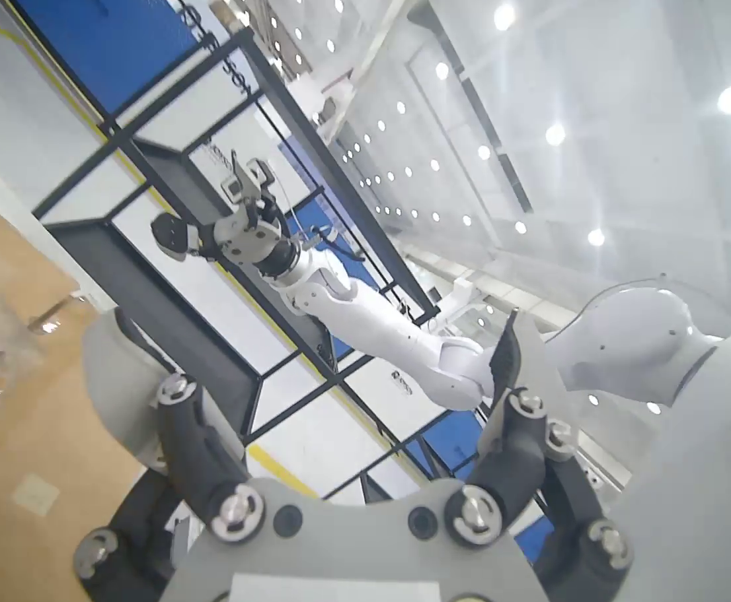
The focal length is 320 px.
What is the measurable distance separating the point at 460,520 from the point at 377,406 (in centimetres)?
355.0

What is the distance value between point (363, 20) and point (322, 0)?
87.8 cm

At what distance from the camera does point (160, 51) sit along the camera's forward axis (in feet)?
7.17

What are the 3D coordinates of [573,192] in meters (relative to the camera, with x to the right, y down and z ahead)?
(3.218, -1.681, 4.839)

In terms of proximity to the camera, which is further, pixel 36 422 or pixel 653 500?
pixel 653 500

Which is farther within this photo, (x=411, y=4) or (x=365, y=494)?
(x=411, y=4)

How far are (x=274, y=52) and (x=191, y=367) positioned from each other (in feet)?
20.12

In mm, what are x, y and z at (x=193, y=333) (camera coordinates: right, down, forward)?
(-598, 112, 1079)

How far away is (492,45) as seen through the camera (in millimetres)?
4263

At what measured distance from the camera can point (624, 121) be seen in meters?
3.92

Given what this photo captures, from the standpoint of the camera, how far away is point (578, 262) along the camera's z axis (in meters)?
5.13

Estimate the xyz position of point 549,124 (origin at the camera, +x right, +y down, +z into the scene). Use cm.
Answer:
(268.7, -257.7, 451.8)

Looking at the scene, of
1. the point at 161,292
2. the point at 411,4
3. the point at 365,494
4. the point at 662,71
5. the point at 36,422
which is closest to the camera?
the point at 36,422

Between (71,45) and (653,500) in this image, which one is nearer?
(653,500)

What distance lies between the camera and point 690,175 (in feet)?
12.13

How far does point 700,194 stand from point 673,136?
802 millimetres

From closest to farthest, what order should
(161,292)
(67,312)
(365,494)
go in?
(67,312) < (161,292) < (365,494)

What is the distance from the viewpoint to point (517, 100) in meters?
4.60

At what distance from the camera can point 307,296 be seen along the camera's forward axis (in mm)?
461

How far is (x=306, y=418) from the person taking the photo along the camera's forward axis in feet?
7.60

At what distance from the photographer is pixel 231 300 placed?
2.57 meters

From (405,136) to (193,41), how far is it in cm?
418.7

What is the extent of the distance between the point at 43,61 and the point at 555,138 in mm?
5812
